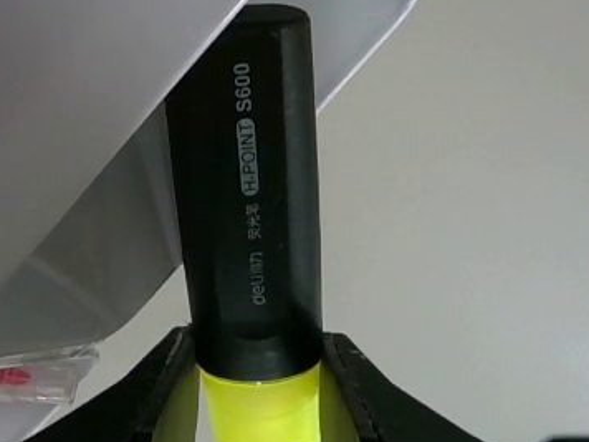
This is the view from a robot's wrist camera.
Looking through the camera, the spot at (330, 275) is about 11.2 inches away.
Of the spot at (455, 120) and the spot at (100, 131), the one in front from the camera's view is the spot at (100, 131).
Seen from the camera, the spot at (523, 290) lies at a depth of 11.5 inches.
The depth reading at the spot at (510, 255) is 11.4 inches.
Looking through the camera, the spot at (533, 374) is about 11.8 inches away.
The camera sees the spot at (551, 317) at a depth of 11.6 inches.
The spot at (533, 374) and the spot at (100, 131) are 10.6 inches apart.
